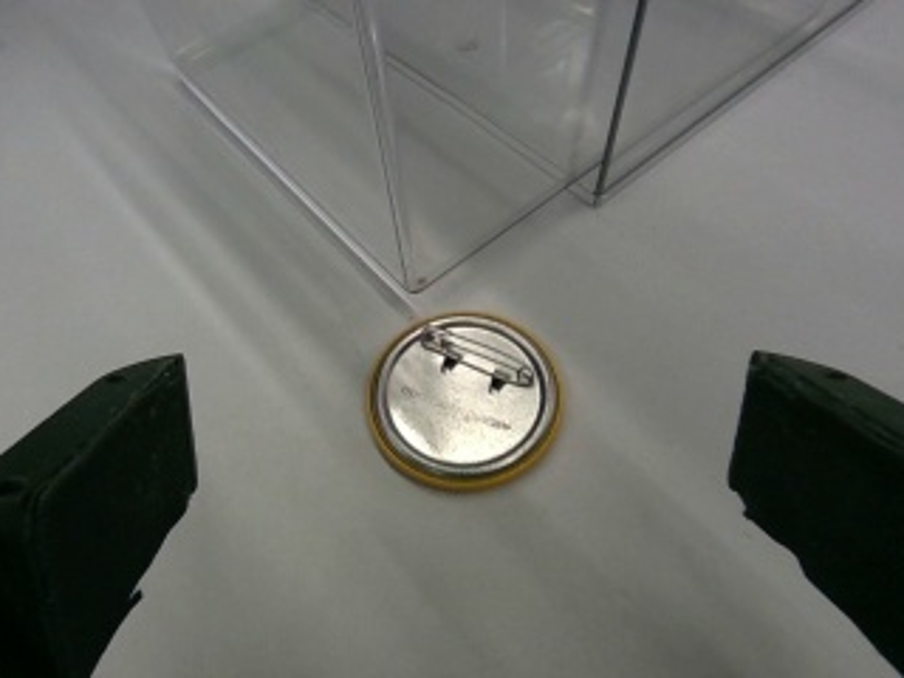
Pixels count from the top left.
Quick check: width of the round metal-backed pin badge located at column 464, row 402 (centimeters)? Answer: Somewhere near 4.4 cm.
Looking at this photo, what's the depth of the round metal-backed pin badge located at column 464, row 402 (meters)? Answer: Depth: 0.140 m.
